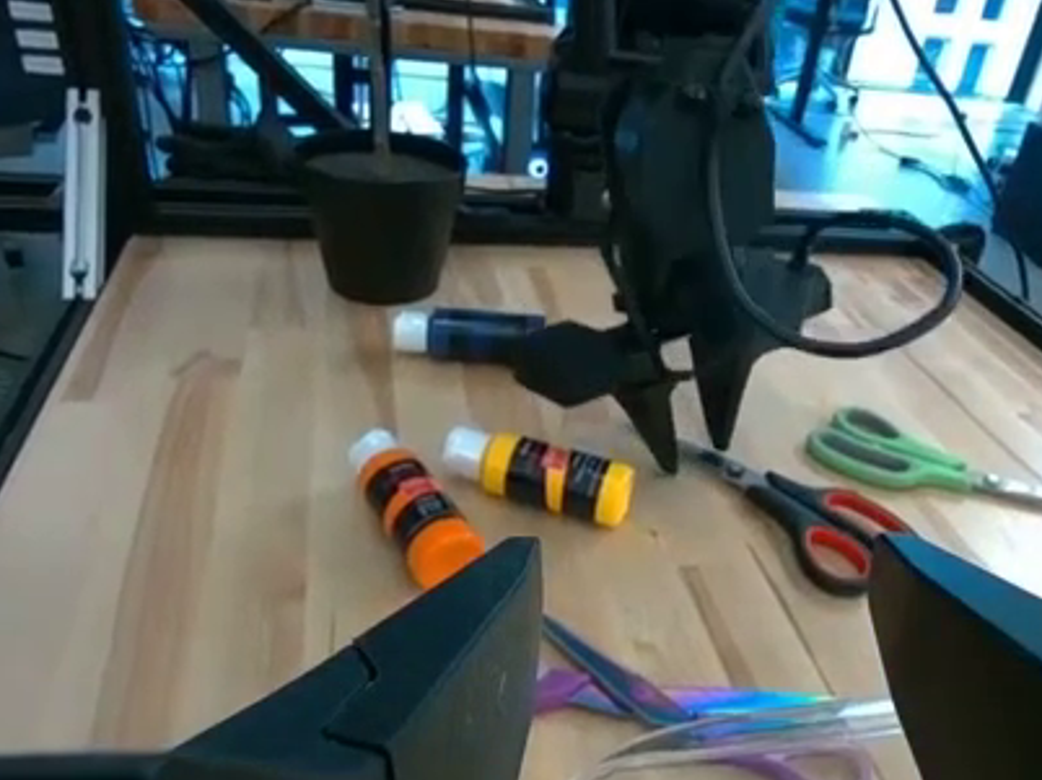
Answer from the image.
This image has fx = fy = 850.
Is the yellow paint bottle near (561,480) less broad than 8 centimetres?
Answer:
yes
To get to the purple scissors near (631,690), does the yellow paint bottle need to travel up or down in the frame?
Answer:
down
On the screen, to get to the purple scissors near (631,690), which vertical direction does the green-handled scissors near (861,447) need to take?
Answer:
down
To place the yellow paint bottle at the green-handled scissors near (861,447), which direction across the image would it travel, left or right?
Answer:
right
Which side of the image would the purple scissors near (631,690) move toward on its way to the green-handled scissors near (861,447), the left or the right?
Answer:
right
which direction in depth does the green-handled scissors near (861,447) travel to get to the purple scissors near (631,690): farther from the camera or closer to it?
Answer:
closer
